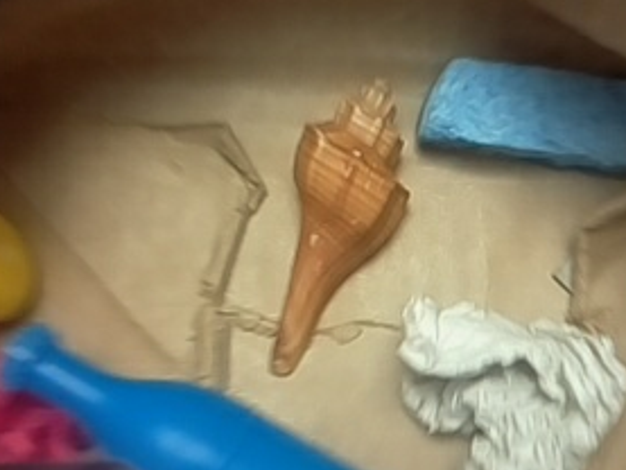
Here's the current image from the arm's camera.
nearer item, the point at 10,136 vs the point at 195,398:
The point at 195,398
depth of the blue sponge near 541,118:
219 mm
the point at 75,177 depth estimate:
240 mm
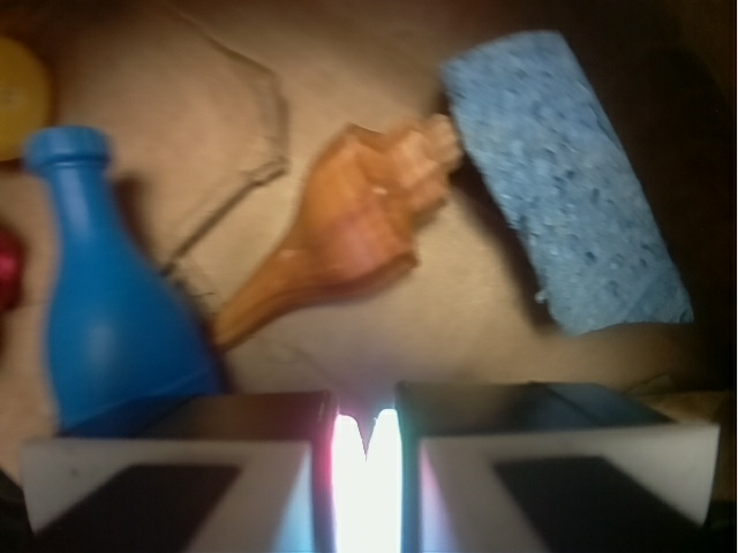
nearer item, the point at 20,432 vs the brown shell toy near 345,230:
The brown shell toy near 345,230
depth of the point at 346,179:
81 mm
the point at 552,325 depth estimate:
105 mm
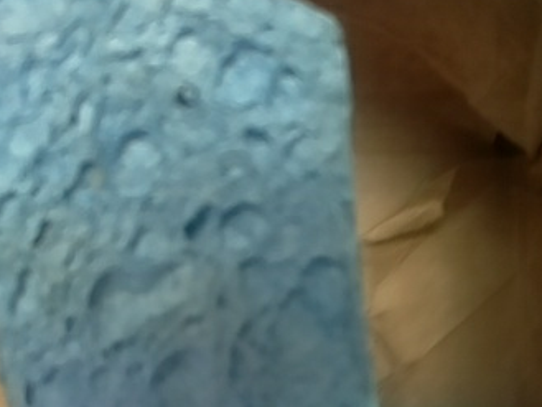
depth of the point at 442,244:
187 mm
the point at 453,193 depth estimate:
189 mm
